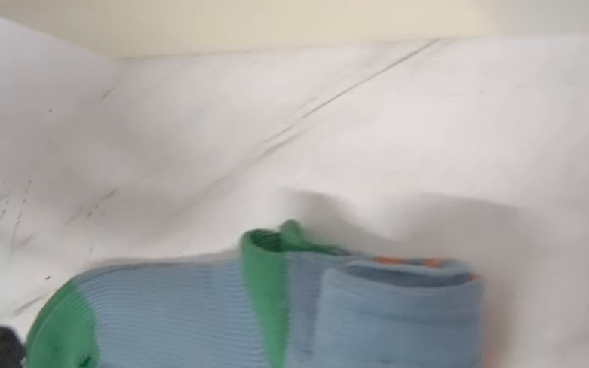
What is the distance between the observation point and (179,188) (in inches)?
9.91

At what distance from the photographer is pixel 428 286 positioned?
0.141 m

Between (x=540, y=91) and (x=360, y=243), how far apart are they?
0.081 meters

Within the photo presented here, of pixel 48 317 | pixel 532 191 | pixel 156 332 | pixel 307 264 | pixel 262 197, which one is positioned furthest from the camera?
pixel 48 317

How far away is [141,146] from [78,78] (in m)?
0.071

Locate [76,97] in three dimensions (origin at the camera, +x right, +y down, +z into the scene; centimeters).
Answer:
(-12.2, -4.6, 30.8)

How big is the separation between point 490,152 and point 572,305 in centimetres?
5.2

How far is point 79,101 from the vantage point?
0.306m

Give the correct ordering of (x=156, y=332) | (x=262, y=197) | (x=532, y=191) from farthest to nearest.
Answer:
(x=156, y=332) → (x=262, y=197) → (x=532, y=191)

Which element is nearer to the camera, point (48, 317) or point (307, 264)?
point (307, 264)

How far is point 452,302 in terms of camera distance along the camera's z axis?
0.459 feet

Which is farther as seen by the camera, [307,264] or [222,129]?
[222,129]

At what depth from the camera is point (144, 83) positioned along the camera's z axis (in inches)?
10.82

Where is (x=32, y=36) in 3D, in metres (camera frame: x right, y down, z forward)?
(-0.161, -0.086, 0.343)

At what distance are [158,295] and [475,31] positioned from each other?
0.577 ft

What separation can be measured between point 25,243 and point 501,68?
0.286 metres

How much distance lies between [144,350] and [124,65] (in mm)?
140

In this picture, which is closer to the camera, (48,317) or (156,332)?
(156,332)

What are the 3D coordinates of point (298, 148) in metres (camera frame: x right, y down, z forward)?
(0.003, -0.013, 0.213)

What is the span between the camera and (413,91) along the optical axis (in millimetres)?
184

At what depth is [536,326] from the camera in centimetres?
15.0

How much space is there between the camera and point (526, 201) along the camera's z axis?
156 mm

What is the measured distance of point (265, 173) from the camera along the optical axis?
221 millimetres
